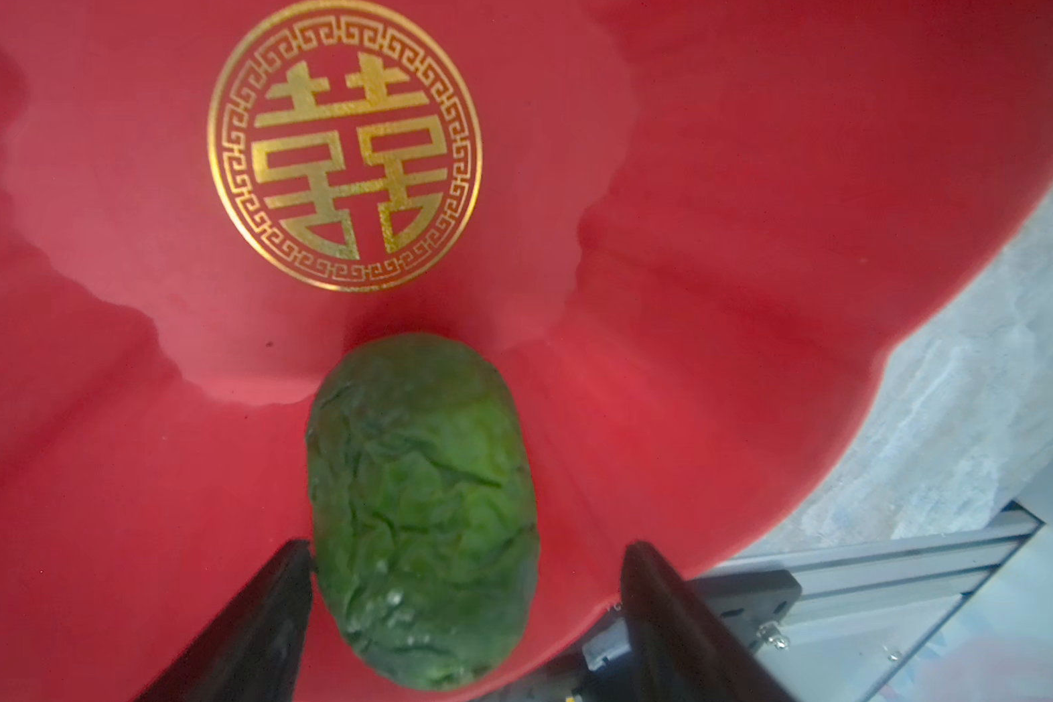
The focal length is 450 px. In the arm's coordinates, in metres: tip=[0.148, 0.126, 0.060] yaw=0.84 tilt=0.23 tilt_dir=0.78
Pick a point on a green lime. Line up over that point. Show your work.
Green lime: pixel (421, 506)
Where the gripper would land: (477, 566)
Offset right in the picture ≈ -0.010 m
Offset up in the picture ≈ 0.016 m
Picture right, in the arm's axes = (cos(yaw), sin(yaw)) = (cos(0.84), sin(0.84)) = (0.667, 0.745)
Picture up, in the arm's axes = (-sin(yaw), cos(yaw)) = (-0.745, 0.667)
Move = offset right · picture right + offset up · picture up = -0.010 · (0.667, 0.745) + 0.016 · (-0.745, 0.667) = (-0.019, 0.003) m
Target = tip + move = (0.148, 0.126) + (-0.019, 0.003) = (0.129, 0.129) m
Distance to move = √((-0.019)² + 0.003²) = 0.019 m
Lined up before moving (within 0.02 m)? 0.019 < 0.02, so yes
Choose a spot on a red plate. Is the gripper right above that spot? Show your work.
Red plate: pixel (65, 394)
Where the gripper would land: (477, 566)
Offset right in the picture ≈ -0.089 m
Offset up in the picture ≈ 0.023 m
Picture right, in the arm's axes = (cos(yaw), sin(yaw)) = (cos(0.84), sin(0.84)) = (0.667, 0.745)
Picture up, in the arm's axes = (-sin(yaw), cos(yaw)) = (-0.745, 0.667)
Move = offset right · picture right + offset up · picture up = -0.089 · (0.667, 0.745) + 0.023 · (-0.745, 0.667) = (-0.076, -0.051) m
Target = tip + move = (0.148, 0.126) + (-0.076, -0.051) = (0.072, 0.075) m
Distance to move = √((-0.076)² + (-0.051)²) = 0.092 m
Lined up (within 0.02 m)? 0.092 ≥ 0.02, so no
